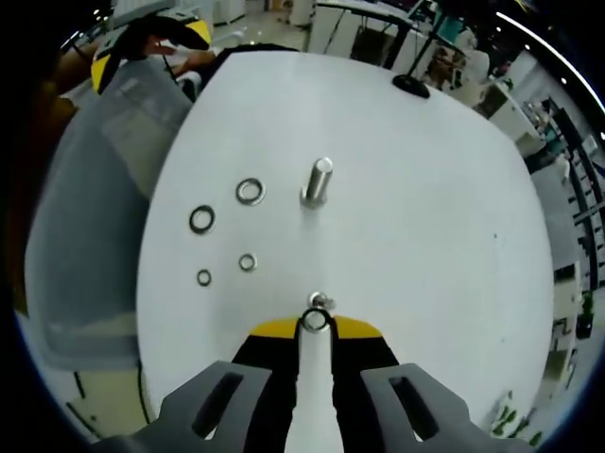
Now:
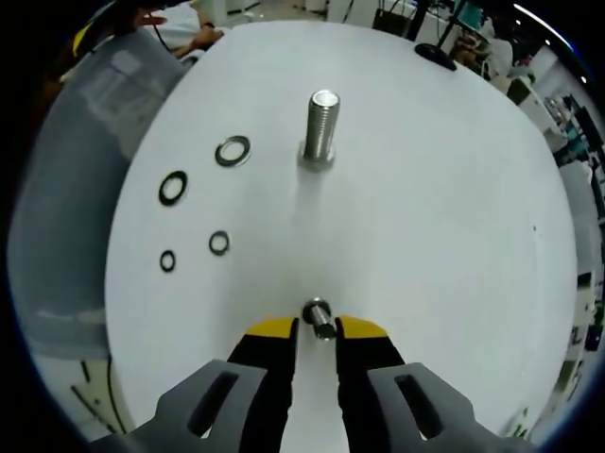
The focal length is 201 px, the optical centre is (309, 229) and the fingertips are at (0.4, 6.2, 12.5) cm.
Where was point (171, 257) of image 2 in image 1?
[207, 275]
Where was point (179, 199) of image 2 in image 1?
[208, 229]
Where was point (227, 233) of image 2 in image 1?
[253, 255]
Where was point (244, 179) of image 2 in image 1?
[261, 215]
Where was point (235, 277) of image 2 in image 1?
[260, 289]
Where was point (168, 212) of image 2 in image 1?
[200, 239]
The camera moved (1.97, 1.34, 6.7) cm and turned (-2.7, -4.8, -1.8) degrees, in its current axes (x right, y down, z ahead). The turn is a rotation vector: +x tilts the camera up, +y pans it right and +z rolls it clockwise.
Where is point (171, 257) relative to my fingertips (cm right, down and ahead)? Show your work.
Same point in image 1: (207, 275)
Lens distortion: too large to triangulate
Depth by eye ≈ 13.9 cm
Right of the camera ≈ -11.7 cm
Down from the camera ≈ 2.4 cm
From the fingertips = (right, down, depth) - fingertips = (-11.7, 2.4, 13.9) - (0.4, 6.2, 12.5) = (-12.1, -3.8, 1.4) cm
Between the fingers? no
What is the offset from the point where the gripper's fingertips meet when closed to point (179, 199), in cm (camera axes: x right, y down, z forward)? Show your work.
Same point in image 1: (208, 229)
Lens distortion: too large to triangulate
Depth by eye ≈ 15.2 cm
Right of the camera ≈ -11.8 cm
Down from the camera ≈ -2.7 cm
From the fingertips = (right, down, depth) - fingertips = (-11.8, -2.7, 15.2) - (0.4, 6.2, 12.5) = (-12.2, -8.9, 2.7) cm
Between the fingers? no
